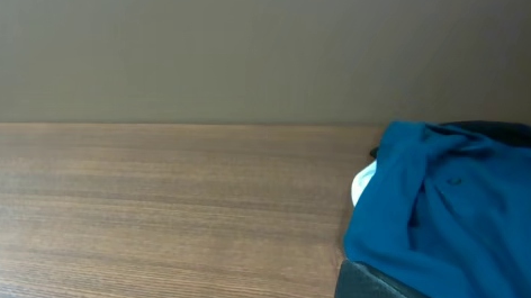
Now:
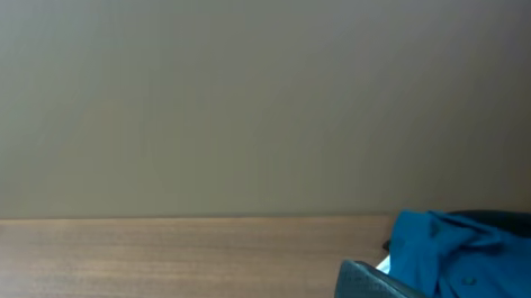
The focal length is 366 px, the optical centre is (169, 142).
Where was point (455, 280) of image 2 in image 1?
[440, 181]
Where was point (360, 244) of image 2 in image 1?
[348, 151]
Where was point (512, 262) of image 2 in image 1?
[499, 165]
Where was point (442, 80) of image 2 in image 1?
out of view
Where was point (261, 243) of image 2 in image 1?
[247, 148]
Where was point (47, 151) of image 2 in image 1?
[23, 47]
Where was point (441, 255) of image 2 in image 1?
[430, 158]
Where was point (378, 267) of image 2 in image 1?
[364, 171]
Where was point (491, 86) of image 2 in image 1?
out of view
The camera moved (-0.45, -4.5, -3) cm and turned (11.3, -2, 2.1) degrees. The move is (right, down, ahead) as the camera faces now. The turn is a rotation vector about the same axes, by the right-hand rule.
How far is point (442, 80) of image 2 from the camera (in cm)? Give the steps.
Match in image 1: out of view, so can't triangulate
Depth by eye ≈ 52.1 cm
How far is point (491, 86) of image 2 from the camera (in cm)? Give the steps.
Match in image 1: out of view, so can't triangulate
Depth by eye ≈ 51.1 cm
